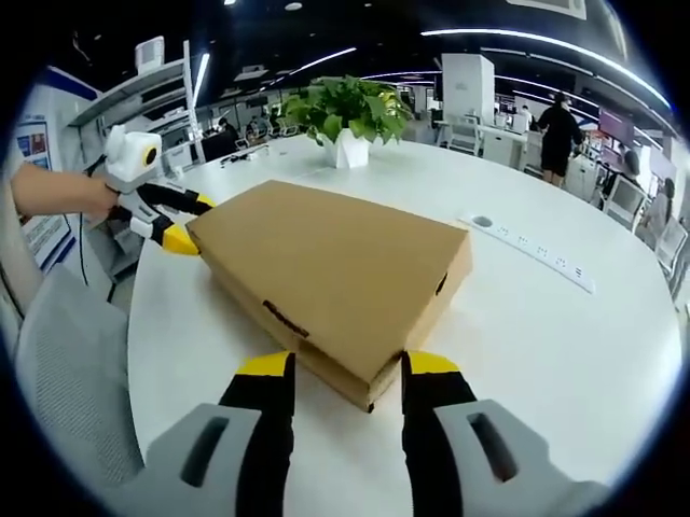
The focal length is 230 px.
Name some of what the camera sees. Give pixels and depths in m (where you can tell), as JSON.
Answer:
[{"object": "white power strip", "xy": [534, 248], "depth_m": 0.287}, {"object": "grey chair", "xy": [66, 357]}, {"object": "potted plant", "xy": [345, 114], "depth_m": 0.528}]

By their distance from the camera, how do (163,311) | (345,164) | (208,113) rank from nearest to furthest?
(163,311), (345,164), (208,113)

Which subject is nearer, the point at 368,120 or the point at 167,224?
the point at 167,224

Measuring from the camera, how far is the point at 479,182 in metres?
0.53

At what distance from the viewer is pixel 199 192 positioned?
0.70 m

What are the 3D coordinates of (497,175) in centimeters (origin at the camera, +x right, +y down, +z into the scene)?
(50.9, -26.7, 60.2)

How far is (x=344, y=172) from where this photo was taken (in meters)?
0.63

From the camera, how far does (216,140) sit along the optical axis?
216.9 centimetres

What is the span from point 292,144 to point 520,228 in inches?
49.73

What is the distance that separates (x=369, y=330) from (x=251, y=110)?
7.23 metres

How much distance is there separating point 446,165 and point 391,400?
0.73 meters

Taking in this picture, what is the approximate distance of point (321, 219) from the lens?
0.681 feet

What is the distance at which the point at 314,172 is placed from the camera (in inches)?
26.12

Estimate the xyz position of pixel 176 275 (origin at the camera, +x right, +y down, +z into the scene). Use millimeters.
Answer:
(-290, 35, 310)

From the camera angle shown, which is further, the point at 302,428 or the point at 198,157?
the point at 198,157

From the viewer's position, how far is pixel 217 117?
489.6 cm

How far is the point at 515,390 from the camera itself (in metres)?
0.13

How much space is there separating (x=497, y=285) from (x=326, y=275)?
8.87 inches
